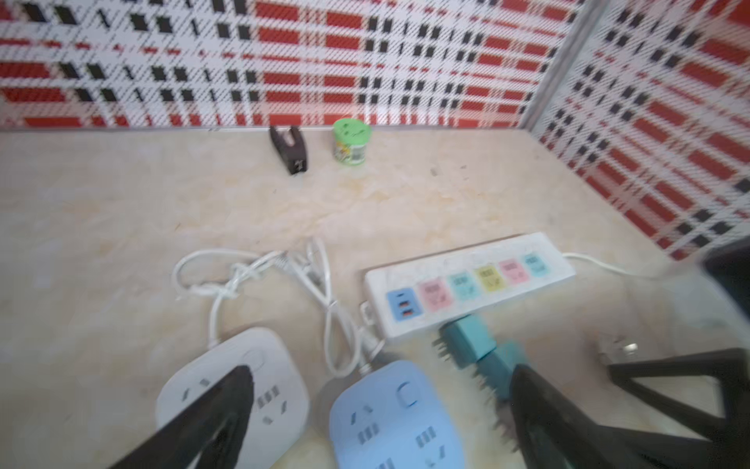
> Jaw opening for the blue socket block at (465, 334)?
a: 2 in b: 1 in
a
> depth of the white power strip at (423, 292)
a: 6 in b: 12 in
b
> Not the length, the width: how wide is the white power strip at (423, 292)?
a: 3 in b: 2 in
a
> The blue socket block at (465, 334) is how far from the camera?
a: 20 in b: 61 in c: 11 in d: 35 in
c
